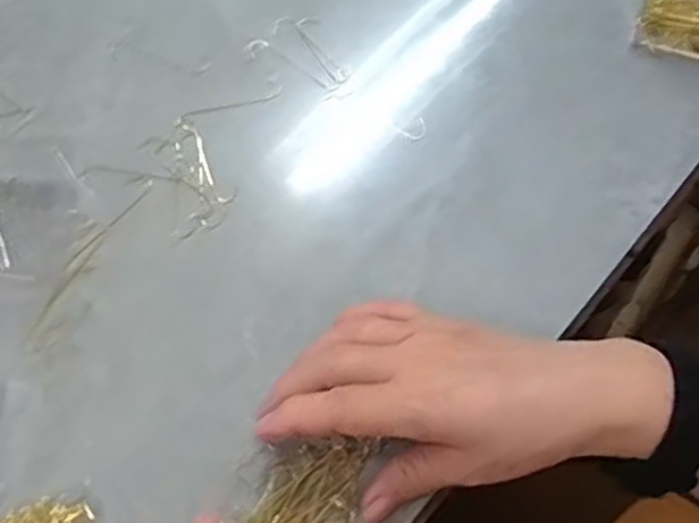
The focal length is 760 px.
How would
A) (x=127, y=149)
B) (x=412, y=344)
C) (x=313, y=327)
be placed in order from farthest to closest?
(x=127, y=149) > (x=313, y=327) > (x=412, y=344)

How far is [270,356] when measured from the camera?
0.40 metres

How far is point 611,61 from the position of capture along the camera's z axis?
1.501 feet

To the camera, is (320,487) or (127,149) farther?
(127,149)

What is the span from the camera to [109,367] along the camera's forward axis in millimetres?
408

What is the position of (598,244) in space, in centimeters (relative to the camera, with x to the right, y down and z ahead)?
(13.7, -0.9, 41.4)

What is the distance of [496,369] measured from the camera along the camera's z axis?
1.103ft

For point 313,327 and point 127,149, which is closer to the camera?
point 313,327

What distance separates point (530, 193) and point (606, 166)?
4.8 cm

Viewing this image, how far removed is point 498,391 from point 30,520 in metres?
0.22

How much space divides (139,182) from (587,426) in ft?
0.91

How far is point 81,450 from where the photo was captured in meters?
0.39

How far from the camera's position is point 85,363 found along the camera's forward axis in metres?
0.41

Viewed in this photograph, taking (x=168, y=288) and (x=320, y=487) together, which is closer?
(x=320, y=487)

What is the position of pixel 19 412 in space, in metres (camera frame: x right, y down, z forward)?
(-0.166, 0.076, 0.402)

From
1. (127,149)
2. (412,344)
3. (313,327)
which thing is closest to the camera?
(412,344)

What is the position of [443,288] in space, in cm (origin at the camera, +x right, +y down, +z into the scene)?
(5.1, 1.5, 41.1)

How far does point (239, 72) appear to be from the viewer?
0.47m

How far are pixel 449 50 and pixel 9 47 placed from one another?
0.28 m

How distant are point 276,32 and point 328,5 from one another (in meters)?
0.04

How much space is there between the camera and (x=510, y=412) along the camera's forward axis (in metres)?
0.33

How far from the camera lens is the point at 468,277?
16.32 inches

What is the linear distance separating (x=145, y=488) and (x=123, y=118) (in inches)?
8.45
